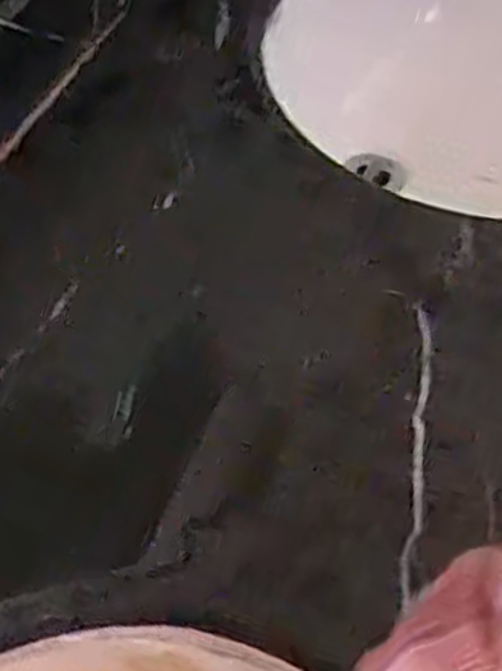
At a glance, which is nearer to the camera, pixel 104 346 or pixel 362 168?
pixel 104 346

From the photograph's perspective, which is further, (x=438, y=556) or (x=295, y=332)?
(x=295, y=332)

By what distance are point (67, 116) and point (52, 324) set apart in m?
0.20

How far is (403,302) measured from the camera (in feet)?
1.88

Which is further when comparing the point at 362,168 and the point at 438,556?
the point at 362,168

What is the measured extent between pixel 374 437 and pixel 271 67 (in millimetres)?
659

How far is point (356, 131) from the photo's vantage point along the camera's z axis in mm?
1170

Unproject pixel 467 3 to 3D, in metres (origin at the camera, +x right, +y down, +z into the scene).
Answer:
(0.221, -0.340, 0.979)

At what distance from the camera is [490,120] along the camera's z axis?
1.10 metres

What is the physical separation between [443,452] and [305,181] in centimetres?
21.8

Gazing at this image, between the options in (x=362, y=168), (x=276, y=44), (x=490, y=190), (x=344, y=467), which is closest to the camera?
(x=344, y=467)

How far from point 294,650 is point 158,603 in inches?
2.74

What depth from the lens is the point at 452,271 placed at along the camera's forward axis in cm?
59.2

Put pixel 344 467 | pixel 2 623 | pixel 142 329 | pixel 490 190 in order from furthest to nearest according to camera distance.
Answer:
pixel 490 190, pixel 142 329, pixel 344 467, pixel 2 623

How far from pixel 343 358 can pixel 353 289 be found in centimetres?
5.4

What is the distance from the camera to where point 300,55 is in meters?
1.04

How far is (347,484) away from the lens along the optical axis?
493mm

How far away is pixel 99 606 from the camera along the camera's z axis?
449 millimetres

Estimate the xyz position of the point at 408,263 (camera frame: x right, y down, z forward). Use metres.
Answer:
(0.098, -0.045, 0.593)

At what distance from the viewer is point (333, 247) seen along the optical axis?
0.59 meters

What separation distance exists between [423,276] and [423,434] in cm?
11.7

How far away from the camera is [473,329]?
0.57 meters

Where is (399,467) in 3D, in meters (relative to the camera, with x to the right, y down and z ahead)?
(0.079, 0.071, 0.501)
